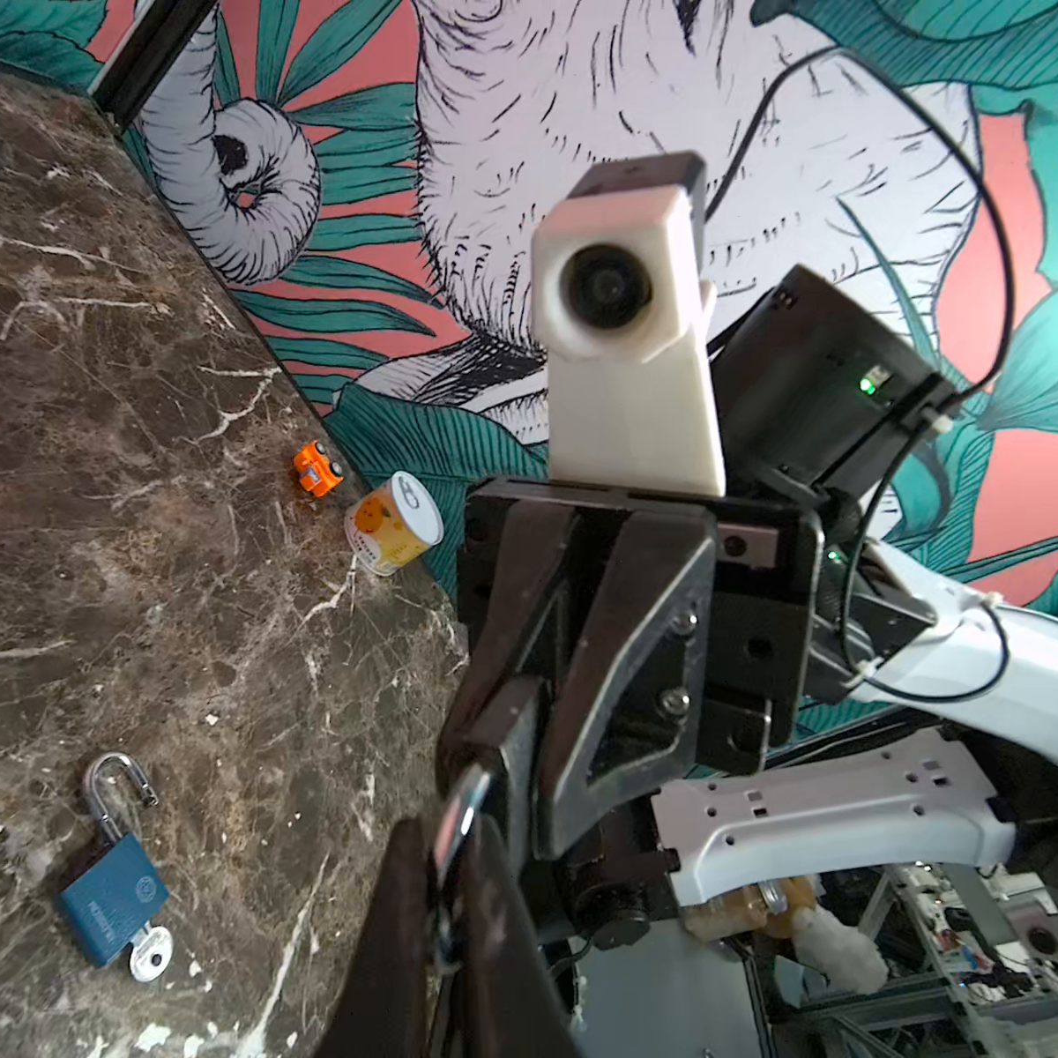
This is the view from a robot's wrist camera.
To move the blue padlock toward the middle of the image, do I slide it right or left? Right
If this photo were cropped to just its right half, would most of the blue padlock survive the crop? No
